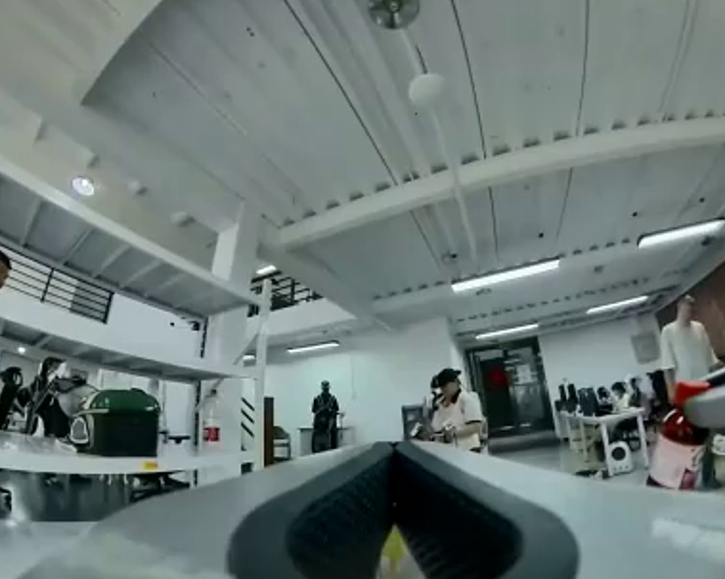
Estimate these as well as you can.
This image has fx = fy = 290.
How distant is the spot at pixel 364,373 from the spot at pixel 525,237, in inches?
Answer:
130.2 in
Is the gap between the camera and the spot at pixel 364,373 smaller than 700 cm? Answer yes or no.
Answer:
Yes
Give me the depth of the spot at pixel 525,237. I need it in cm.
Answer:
288.1 cm
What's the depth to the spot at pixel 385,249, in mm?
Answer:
3067 mm
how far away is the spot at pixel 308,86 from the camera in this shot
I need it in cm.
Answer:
144.3 cm
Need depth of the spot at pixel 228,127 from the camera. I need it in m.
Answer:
1.645 m
